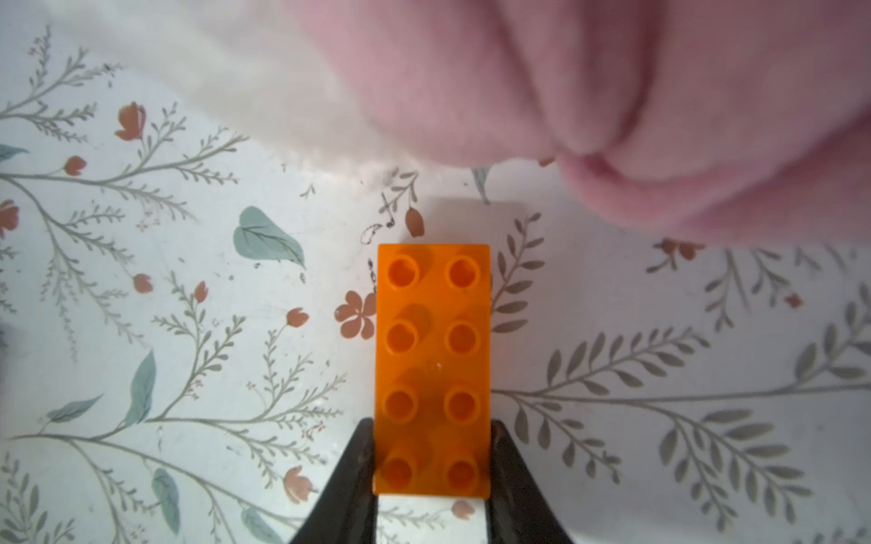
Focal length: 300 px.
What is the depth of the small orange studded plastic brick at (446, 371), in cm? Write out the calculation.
True span: about 3.2 cm
Edge pixels: (376, 370), (489, 372)
Span in the image = sqrt((489 - 376)^2 + (372 - 370)^2) = 113 px
Distance from the camera = focal length * true span / span in the image = 300 * 3.2 / 113 = 8.5 cm
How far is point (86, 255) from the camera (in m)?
0.130
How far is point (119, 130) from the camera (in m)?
0.131
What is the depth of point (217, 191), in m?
0.121
